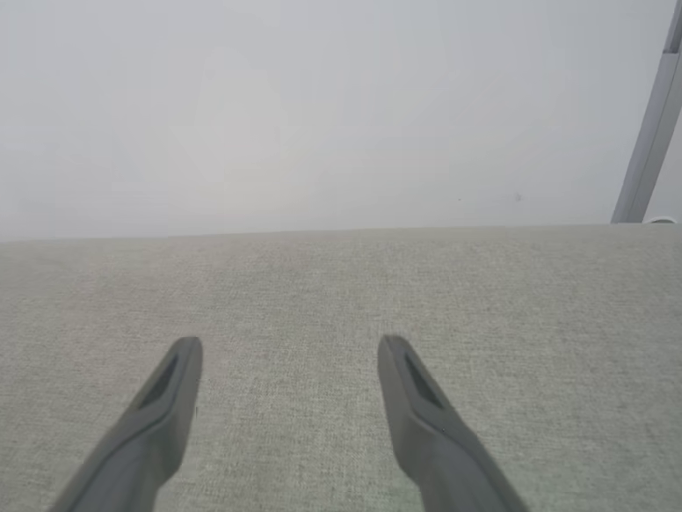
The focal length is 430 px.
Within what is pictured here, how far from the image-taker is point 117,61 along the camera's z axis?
424 mm

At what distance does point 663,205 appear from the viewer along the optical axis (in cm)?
54.5

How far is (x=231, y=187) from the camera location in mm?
495

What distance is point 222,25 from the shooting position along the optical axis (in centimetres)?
40.5

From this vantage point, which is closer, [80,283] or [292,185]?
[80,283]

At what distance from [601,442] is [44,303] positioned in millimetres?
339

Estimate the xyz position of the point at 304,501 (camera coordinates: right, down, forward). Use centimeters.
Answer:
(-1.4, 9.6, 16.6)

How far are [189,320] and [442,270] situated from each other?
0.562 feet

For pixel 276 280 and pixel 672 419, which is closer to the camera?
pixel 672 419

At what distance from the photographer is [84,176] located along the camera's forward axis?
1.615 feet

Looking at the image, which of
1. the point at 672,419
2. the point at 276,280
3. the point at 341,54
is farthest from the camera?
the point at 341,54

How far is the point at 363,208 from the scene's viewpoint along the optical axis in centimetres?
49.8

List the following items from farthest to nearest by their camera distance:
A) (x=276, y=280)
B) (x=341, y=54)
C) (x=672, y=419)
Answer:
(x=341, y=54) → (x=276, y=280) → (x=672, y=419)

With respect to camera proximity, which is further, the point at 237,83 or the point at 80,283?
the point at 237,83

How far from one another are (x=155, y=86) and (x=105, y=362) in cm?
32.4

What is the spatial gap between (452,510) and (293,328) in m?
0.191

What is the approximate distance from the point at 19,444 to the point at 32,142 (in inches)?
16.79

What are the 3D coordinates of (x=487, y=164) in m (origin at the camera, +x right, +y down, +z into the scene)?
(0.146, -0.092, 0.467)

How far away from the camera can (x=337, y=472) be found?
17.6 cm

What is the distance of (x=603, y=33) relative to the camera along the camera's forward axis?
40.3 centimetres

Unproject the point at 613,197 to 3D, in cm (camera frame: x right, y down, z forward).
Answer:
(27.5, -5.9, 48.0)

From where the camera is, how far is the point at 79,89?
1.443 feet

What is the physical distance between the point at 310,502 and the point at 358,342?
0.309 ft
